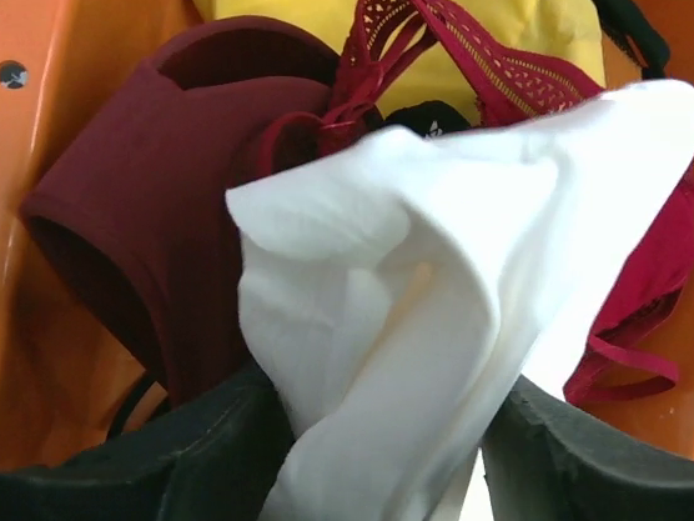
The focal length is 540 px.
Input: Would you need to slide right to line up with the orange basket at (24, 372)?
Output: nope
